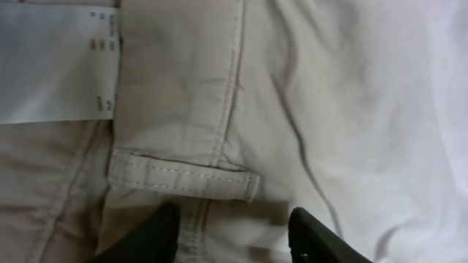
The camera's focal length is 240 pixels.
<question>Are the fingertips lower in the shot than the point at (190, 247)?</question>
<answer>no</answer>
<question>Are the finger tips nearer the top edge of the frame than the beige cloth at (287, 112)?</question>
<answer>no</answer>
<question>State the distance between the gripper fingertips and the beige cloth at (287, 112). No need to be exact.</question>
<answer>roughly 0.05 m</answer>
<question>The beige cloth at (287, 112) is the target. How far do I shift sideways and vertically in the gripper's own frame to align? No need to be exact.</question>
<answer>right by 0.02 m / up by 0.03 m</answer>
